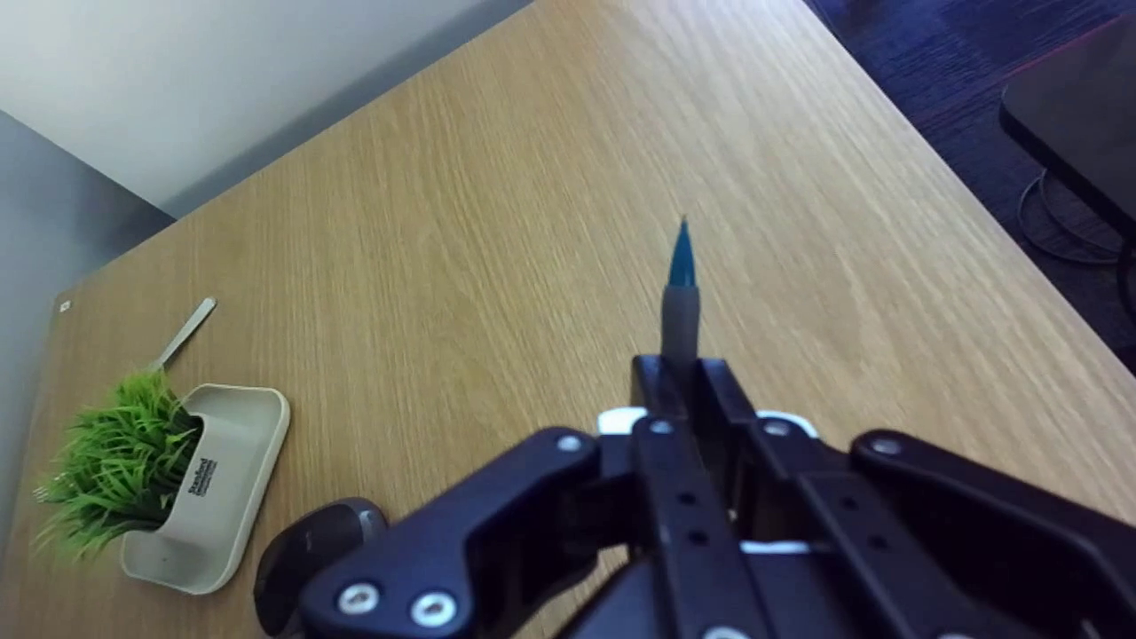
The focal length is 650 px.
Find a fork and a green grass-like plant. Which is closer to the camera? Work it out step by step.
Fork: pixel (185, 329), depth ≈ 55.2 cm
Green grass-like plant: pixel (115, 461), depth ≈ 38.6 cm
Comparison: 38.6 < 55.2
Answer: green grass-like plant
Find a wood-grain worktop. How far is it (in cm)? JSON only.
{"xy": [461, 248], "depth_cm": 45.7}
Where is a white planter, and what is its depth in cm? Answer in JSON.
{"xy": [196, 497], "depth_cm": 42.0}
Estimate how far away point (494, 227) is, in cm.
45.2
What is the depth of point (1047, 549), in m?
0.097
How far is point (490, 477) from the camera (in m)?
0.110
